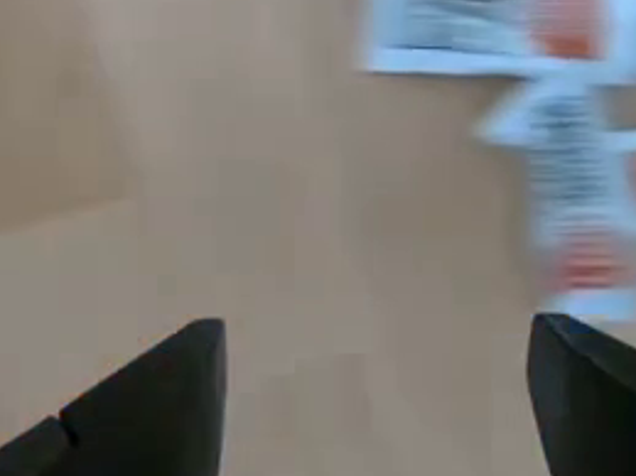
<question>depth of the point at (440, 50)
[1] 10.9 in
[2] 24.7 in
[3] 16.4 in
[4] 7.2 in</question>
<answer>4</answer>
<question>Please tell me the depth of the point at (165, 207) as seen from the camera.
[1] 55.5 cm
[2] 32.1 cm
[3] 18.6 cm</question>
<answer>3</answer>
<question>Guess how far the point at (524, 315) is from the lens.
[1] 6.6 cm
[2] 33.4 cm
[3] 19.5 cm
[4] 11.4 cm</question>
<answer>3</answer>
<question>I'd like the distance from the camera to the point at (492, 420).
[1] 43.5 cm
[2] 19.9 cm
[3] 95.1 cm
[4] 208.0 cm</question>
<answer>2</answer>
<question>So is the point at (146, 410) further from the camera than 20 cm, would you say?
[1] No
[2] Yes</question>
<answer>1</answer>
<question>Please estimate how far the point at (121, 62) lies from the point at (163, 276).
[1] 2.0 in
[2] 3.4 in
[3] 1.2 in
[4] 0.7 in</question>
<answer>1</answer>
